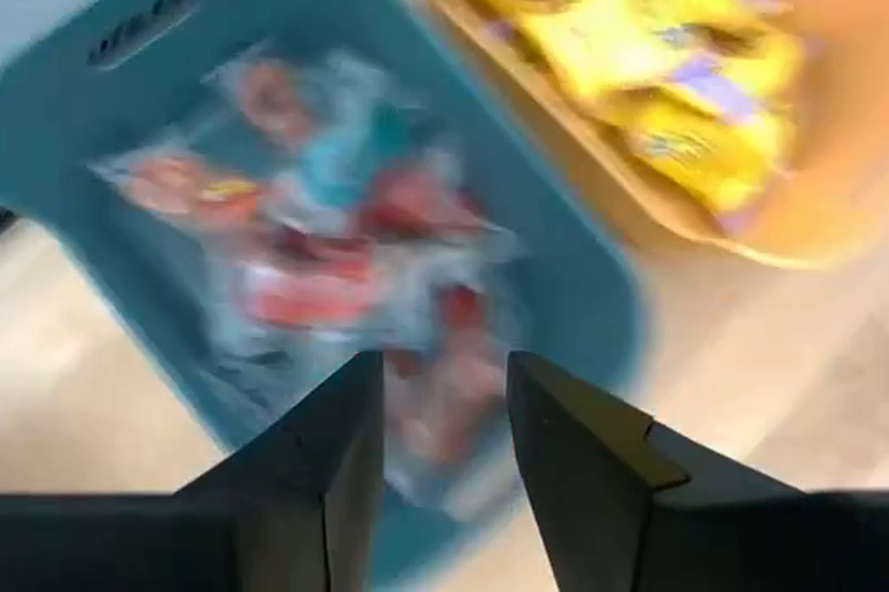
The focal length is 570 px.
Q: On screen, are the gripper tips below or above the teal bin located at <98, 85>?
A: The gripper tips appear below the teal bin located at <98, 85> in the picture.
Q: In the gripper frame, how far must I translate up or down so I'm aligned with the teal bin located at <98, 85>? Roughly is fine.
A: You need 5 cm up.
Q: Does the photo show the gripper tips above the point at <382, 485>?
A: Yes.
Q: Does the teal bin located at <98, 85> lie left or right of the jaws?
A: Left, no doubt.
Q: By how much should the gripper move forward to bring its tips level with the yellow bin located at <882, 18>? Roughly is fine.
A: 16 cm or so.
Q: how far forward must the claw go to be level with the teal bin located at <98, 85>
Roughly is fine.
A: Close to 11 cm.
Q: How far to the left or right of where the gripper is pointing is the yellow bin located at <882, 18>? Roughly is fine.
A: It comes to 19 cm right.
